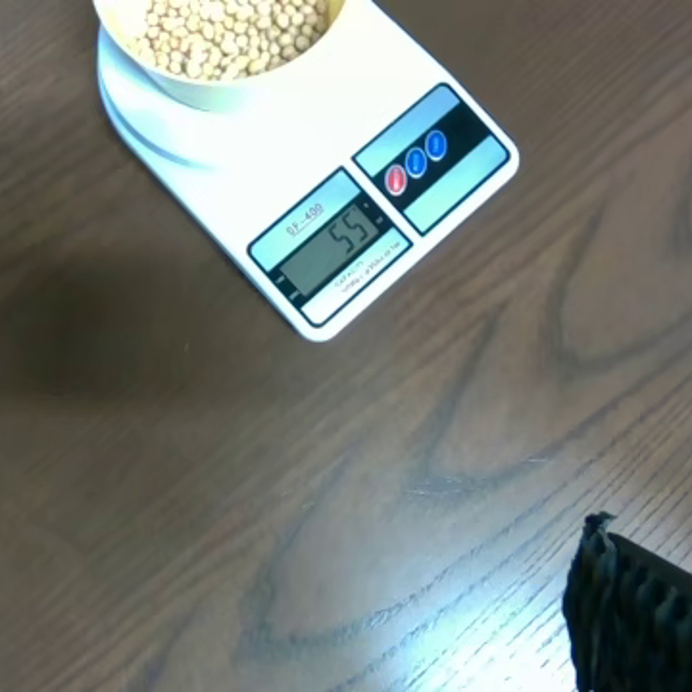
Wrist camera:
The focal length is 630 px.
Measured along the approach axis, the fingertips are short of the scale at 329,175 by 25.7 centimeters.
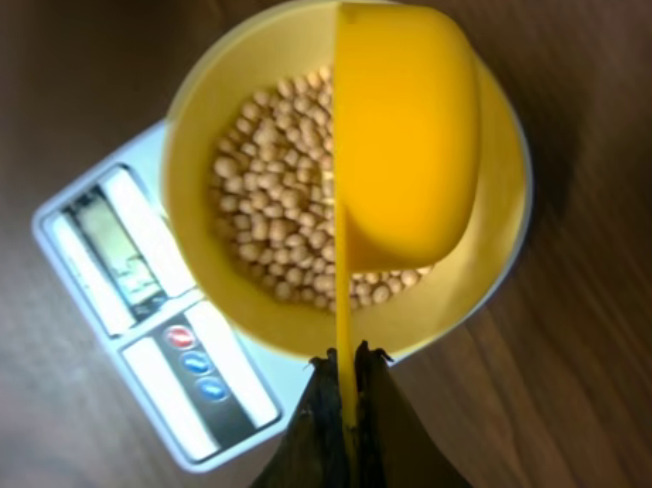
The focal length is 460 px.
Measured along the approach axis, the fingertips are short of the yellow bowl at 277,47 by 9.9 centimeters.
